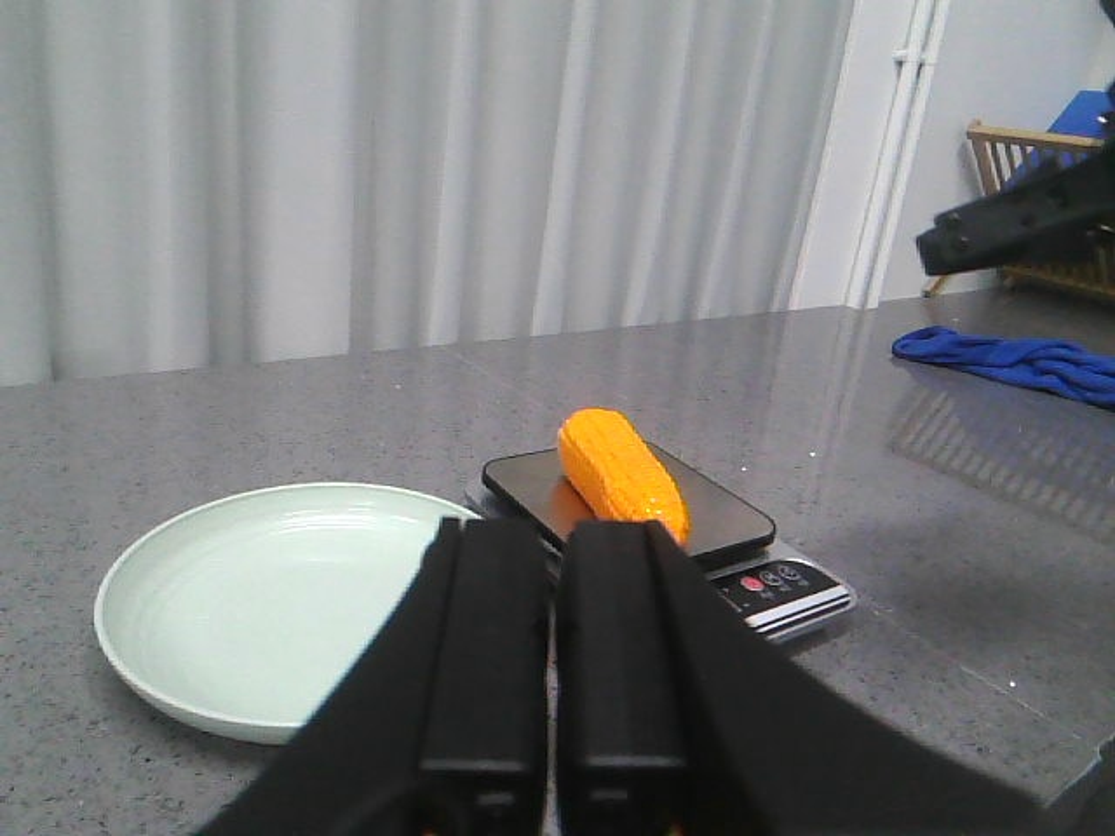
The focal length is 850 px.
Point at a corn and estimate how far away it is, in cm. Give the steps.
Location: (610, 462)
Edge pixels: (591, 506), (655, 458)
Size in the image = √((655 − 591)² + (506 − 458)²) = 80 px
True size ≈ 4.4 cm
Depth = focal length × true size ÷ size in the image = 850 × 4.4 ÷ 80 = 46.8 cm
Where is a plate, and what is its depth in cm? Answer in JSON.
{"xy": [237, 610], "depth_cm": 41.4}
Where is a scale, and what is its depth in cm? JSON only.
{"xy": [784, 593], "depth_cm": 44.5}
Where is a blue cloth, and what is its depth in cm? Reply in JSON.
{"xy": [1058, 366], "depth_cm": 94.4}
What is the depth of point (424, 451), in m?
0.623
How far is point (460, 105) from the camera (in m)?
0.757
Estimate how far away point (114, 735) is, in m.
0.338
